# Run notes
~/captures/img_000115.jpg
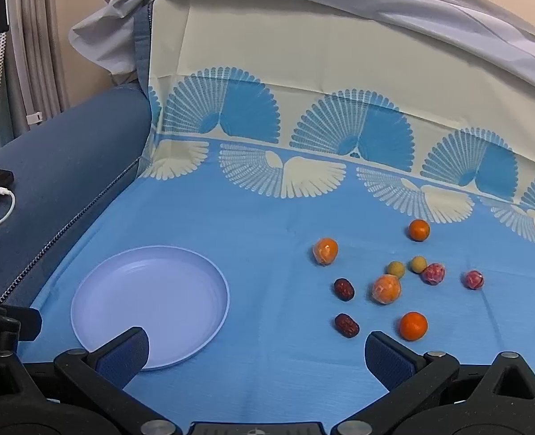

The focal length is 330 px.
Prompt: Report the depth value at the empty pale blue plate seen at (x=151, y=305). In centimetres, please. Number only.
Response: 39.6

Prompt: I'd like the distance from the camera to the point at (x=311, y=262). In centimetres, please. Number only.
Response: 49.2

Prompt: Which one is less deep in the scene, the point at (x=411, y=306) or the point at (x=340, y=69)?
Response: point at (x=411, y=306)

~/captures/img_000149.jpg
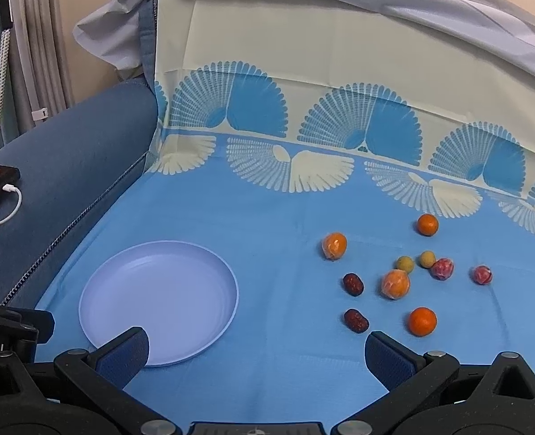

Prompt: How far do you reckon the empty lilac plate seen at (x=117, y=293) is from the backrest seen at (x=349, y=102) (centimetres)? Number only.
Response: 58.3

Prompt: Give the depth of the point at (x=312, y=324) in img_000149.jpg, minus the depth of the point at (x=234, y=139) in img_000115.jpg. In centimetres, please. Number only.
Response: -35.0

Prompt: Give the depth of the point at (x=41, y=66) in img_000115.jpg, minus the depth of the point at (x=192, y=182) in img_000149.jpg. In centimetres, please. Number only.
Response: 16.7

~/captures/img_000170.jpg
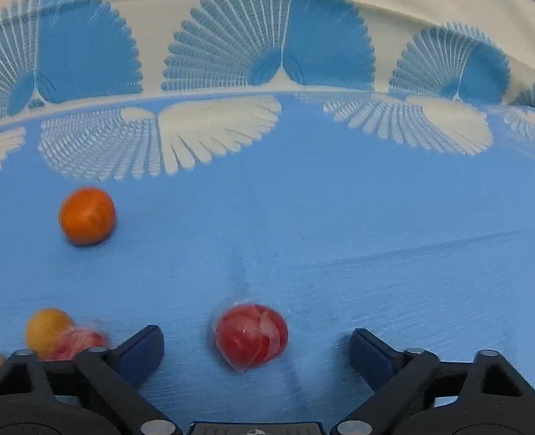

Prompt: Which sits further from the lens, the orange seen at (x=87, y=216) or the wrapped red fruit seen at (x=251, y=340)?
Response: orange

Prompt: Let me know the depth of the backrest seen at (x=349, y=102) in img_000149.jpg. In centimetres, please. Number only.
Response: 68.0

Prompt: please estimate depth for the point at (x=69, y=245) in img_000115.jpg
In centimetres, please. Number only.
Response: 46.6

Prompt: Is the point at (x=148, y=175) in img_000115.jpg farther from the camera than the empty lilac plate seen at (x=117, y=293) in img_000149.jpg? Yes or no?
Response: yes

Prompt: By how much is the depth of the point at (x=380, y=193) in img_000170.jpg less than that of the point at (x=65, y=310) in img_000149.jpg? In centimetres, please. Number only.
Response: 12.8

